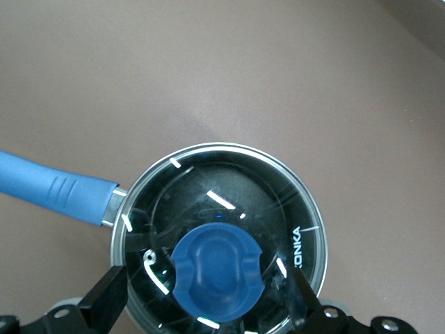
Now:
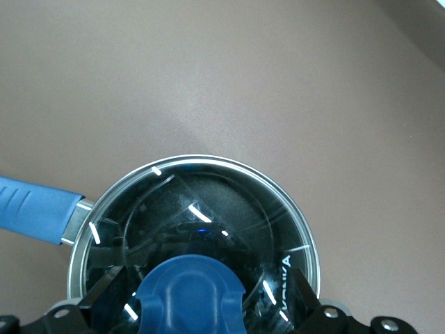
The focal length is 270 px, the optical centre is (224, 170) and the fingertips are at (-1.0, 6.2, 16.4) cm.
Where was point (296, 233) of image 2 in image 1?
[306, 213]
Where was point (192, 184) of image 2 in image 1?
[210, 173]
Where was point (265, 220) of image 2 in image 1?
[278, 203]
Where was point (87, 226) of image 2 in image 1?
[123, 210]
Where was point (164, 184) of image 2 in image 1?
[184, 175]
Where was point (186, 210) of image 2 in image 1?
[205, 196]
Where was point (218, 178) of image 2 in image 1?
[233, 167]
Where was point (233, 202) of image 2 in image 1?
[248, 188]
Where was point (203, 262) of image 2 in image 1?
[225, 229]
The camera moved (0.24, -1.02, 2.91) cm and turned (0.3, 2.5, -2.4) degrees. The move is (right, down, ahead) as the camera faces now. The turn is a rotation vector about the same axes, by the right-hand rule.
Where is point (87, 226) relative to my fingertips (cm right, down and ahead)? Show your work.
Match in image 1: (123, 210)
Lens distortion: small
Corrected for the turn = (123, 210) rotated by (-0.3, -2.5, 2.4) degrees = (108, 208)
Parallax in x = 108 − 87 = 21 px
Pixels from centre = 108 − 224 = -116 px
Depth = (focal length × move right − pixels from centre × move ahead) ÷ parallax = (270 × 0.24 − (-116) × 2.91) ÷ 21 = (64.8 − (-337.56)) ÷ 21 = 402.36 ÷ 21 = 19.2 cm
Right of the camera = (x − centre x) × depth ÷ focal length = (87 − 224) × 19.2 ÷ 270 = -9.7 cm
Down from the camera = (y − centre y) × depth ÷ focal length = (226 − 170) × 19.2 ÷ 270 = 4.0 cm
From the fingertips = (right, down, depth) − fingertips = (-9.7, 4.0, 19.2) − (-1.0, 6.2, 16.4) = (-8.7, -2.2, 2.8) cm
If I closed now, would that point be between the fingertips? no
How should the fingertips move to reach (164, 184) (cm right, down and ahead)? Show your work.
Match in image 1: (184, 175)
Lens distortion: small
Corrected for the turn = (184, 175) rotated by (-0.3, -2.5, 2.4) degrees = (172, 175)
Parallax in y = 175 − 184 = -9 px, too small to triangulate
Depth by eye ≈ 20.8 cm
Right of the camera = (x − centre x) × depth ÷ focal length = (164 − 224) × 20.8 ÷ 270 = -4.6 cm
Down from the camera = (y − centre y) × depth ÷ focal length = (184 − 170) × 20.8 ÷ 270 = 1.1 cm
From the fingertips = (right, down, depth) − fingertips = (-4.6, 1.1, 20.8) − (-1.0, 6.2, 16.4) = (-3.6, -5.1, 4.4) cm
If I closed now, would that point be between the fingertips? no
